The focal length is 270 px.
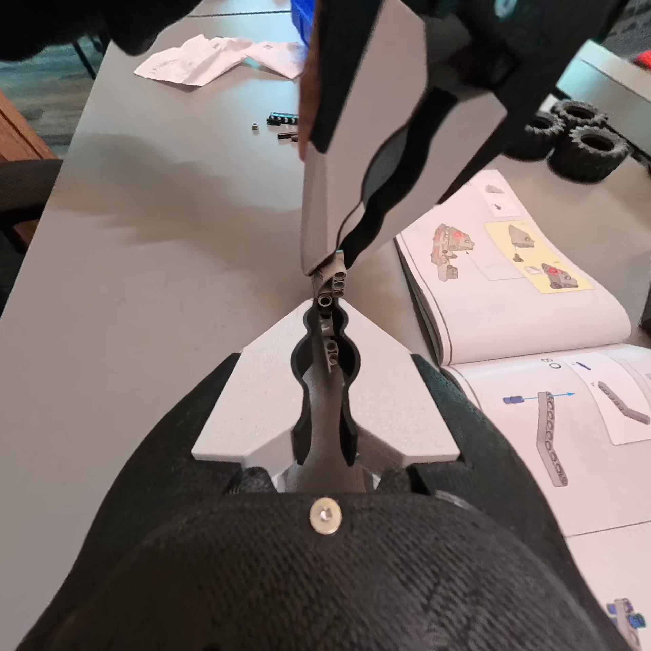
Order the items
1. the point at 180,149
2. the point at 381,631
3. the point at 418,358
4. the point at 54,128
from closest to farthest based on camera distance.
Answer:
the point at 381,631 < the point at 418,358 < the point at 180,149 < the point at 54,128

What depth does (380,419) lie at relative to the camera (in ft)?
0.237

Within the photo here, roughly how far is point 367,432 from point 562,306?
0.622 feet

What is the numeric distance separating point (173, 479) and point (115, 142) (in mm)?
377

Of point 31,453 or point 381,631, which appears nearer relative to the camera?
point 381,631

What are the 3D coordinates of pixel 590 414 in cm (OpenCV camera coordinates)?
(14.1, 4.7, 14.6)

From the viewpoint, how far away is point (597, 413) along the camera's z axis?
0.479ft

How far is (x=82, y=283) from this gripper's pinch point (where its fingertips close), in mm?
188

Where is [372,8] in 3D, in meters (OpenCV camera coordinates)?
(0.013, -0.085, 0.073)

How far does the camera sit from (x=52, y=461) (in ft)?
0.481

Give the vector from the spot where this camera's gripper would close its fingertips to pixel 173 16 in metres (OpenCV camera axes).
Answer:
(-0.090, -0.169, 0.009)

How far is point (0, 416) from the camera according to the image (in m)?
0.157

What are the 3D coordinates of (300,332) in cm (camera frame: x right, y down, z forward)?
(-0.9, 0.3, 10.5)

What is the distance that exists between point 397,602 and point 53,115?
101.72 inches

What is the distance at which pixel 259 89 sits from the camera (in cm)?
35.3

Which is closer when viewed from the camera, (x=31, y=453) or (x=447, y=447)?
(x=447, y=447)

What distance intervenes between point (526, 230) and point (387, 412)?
24.5 centimetres

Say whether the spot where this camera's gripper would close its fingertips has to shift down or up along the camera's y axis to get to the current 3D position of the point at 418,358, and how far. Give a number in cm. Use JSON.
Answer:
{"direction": "down", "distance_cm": 2.6}

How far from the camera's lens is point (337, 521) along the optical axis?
5.0 cm

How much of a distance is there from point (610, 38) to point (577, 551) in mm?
2888

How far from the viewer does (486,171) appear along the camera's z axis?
274 mm

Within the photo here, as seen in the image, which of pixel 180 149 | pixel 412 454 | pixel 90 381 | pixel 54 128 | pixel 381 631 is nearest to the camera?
pixel 381 631

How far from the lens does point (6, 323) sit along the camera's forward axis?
186 millimetres

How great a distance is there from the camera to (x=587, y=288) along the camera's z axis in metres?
0.189

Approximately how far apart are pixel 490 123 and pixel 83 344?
0.826 ft

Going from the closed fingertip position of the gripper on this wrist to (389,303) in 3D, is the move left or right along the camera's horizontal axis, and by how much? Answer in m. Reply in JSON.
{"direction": "right", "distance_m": 0.046}

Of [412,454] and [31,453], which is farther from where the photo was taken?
[31,453]
